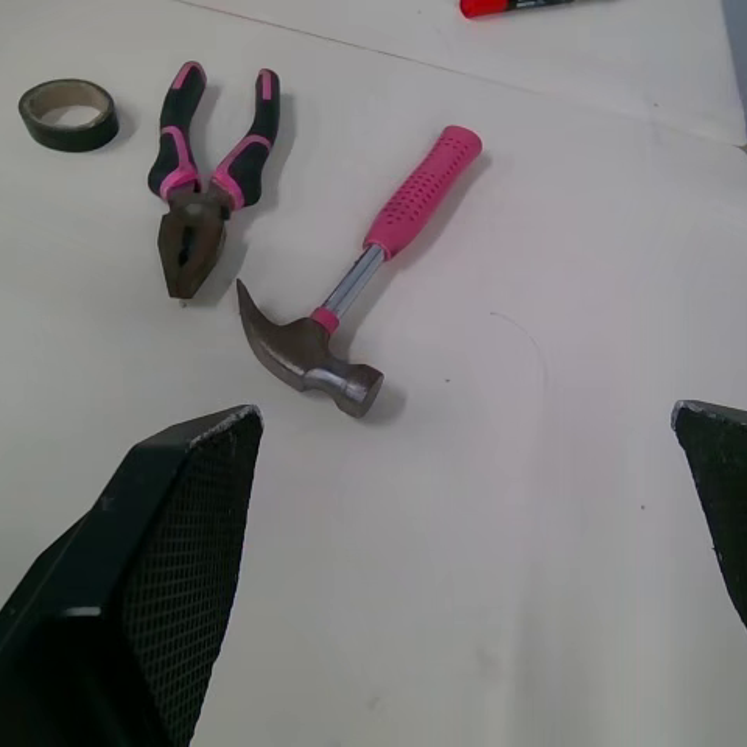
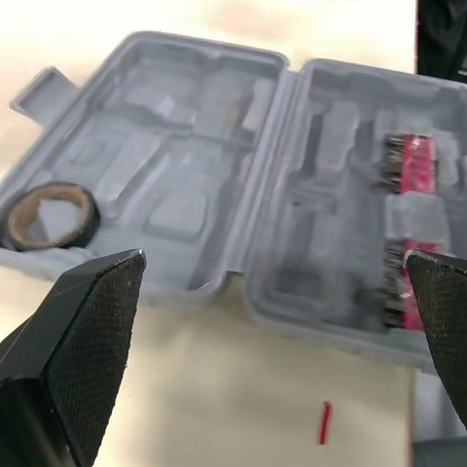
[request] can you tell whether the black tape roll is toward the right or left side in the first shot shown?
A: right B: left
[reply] B
